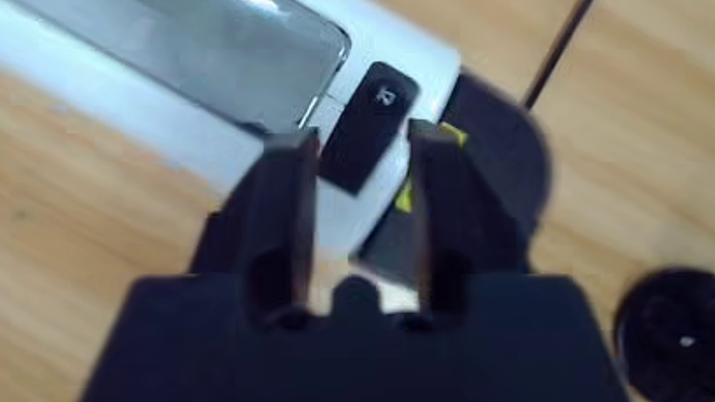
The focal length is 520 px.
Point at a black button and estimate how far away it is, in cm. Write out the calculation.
Location: (369, 125)
Edges: (334, 185), (398, 72)
Size in the image = √((398 - 334)² + (185 - 72)²) = 130 px
Real size ≈ 4.6 cm
Distance = focal length × real size / size in the image = 520 × 4.6 / 130 = 18.4 cm
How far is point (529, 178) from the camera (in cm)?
24.1
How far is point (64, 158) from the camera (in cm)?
38.9
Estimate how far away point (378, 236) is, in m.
0.24
